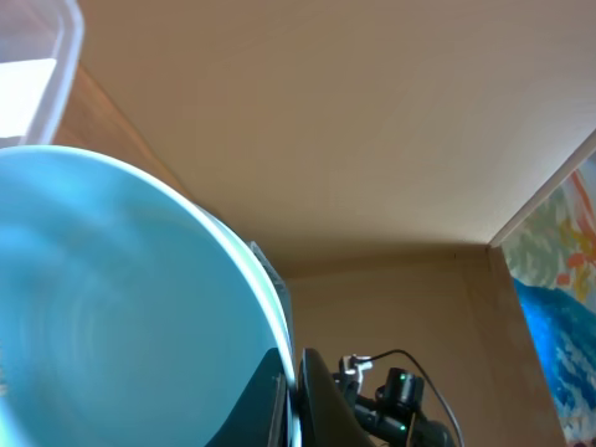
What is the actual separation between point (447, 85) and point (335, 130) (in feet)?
0.583

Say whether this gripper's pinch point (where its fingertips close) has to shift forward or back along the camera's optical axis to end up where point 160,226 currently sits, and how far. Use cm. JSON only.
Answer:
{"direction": "forward", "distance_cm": 2.6}

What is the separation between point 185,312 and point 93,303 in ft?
0.106

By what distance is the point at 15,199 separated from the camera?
11.0 centimetres

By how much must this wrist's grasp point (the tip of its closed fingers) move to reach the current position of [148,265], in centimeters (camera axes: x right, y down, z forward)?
(-4.6, -2.1, 3.1)

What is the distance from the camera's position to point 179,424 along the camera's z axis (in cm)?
12.9

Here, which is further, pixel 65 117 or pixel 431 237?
pixel 431 237

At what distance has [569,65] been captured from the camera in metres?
0.539

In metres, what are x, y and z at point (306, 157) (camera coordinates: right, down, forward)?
(0.014, -0.118, 0.718)

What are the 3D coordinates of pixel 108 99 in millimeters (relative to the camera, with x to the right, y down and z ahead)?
(-258, -169, 546)

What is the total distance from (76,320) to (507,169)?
834mm

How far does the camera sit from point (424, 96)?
585 millimetres

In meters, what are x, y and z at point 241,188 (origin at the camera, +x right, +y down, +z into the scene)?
(-0.112, -0.070, 0.803)

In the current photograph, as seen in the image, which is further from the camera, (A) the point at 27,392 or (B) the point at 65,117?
(B) the point at 65,117

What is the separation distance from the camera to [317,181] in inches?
31.51

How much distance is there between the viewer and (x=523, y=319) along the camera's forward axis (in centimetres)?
114.3

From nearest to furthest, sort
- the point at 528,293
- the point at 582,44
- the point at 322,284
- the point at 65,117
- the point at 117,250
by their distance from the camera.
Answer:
the point at 117,250 → the point at 65,117 → the point at 582,44 → the point at 322,284 → the point at 528,293

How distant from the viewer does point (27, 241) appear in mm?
121

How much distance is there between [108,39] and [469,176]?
67.7 centimetres

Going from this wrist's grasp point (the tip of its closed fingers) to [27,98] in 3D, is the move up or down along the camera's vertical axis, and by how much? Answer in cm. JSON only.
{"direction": "up", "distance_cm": 12.3}

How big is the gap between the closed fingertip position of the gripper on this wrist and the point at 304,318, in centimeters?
123.2

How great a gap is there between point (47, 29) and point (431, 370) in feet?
3.866

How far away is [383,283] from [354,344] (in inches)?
8.32

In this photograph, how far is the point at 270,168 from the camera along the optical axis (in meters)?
0.741

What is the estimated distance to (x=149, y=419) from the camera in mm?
130

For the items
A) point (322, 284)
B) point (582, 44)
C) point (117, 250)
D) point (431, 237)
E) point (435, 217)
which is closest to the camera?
point (117, 250)

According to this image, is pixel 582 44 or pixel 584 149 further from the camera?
pixel 584 149
